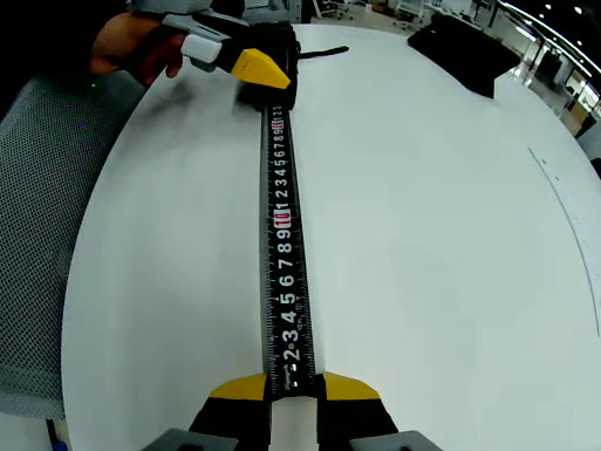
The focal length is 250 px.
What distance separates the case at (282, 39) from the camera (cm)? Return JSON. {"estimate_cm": 19.0}
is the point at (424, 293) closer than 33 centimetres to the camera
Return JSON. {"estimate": true}
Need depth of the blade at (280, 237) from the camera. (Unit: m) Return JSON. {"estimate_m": 0.136}
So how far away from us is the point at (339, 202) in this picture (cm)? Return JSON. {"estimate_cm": 17.4}
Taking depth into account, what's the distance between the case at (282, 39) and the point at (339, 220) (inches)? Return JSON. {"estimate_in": 7.2}
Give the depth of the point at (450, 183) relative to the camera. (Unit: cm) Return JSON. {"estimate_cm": 18.7}
